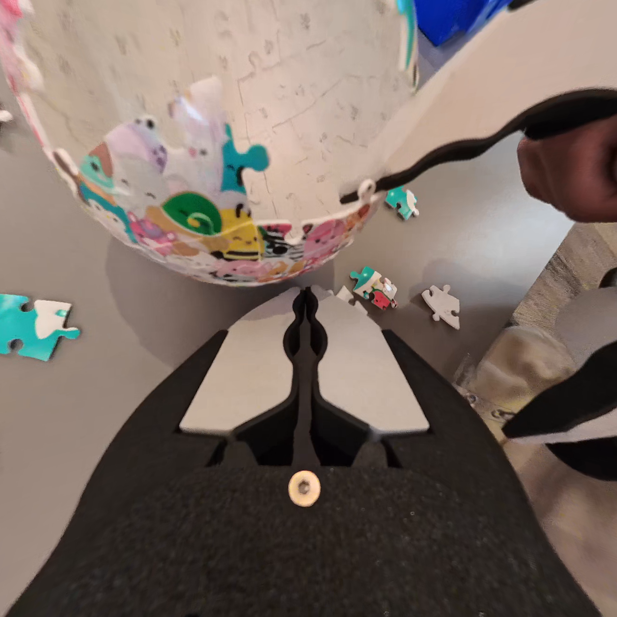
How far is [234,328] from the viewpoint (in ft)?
0.314

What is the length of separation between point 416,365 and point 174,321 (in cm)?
12.4

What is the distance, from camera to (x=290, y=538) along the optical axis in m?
0.043

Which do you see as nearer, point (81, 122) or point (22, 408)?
point (81, 122)

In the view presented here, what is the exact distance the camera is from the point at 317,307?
0.356ft

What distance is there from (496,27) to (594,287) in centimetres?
218.1

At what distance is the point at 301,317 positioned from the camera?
0.121 meters

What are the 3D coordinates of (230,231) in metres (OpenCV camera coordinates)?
(-0.020, -0.020, 0.066)

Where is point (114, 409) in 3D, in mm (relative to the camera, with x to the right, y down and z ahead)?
(-94, 49, 125)

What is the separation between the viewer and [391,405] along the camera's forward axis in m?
0.069

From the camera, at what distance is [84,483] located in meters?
0.115

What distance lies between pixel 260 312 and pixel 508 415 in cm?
22.2

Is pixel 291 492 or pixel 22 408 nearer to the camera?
pixel 291 492

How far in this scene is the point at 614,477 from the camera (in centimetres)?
11.8

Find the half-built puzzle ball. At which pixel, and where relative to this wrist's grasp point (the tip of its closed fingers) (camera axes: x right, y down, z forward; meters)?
(217, 167), offset (-0.018, -0.021, -0.088)

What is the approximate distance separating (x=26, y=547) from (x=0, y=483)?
1.10 inches

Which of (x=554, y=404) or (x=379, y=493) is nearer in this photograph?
(x=379, y=493)

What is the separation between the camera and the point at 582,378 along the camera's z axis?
3.32 inches
